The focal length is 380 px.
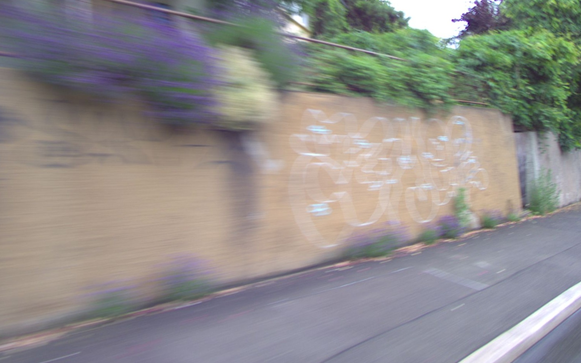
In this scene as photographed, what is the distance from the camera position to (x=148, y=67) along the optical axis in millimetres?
3378

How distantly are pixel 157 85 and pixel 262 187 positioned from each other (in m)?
1.56

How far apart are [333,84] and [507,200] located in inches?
216

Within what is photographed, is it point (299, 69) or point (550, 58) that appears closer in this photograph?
point (299, 69)

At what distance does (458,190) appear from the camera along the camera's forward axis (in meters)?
6.92

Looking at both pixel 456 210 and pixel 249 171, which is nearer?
pixel 249 171

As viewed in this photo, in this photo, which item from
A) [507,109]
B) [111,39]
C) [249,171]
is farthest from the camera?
[507,109]

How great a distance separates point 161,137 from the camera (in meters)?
3.67

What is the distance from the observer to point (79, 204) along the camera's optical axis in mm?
3246

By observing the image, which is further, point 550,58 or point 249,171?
point 550,58

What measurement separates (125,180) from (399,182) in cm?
400

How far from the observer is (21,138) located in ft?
9.86

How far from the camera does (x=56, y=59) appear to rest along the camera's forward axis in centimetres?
295

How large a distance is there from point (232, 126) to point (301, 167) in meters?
1.06

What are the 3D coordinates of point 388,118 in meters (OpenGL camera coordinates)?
(1.53, 0.94, -5.81)

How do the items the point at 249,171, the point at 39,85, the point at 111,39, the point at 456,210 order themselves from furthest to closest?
the point at 456,210, the point at 249,171, the point at 111,39, the point at 39,85

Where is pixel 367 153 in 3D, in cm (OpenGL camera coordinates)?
(111, 39, -542)

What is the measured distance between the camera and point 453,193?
22.3 feet

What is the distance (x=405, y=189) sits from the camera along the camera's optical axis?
6.00 metres

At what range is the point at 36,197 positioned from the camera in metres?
3.08

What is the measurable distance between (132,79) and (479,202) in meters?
6.68

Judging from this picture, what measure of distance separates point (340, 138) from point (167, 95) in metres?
2.49

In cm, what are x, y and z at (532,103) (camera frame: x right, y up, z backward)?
(611, 190, -924)
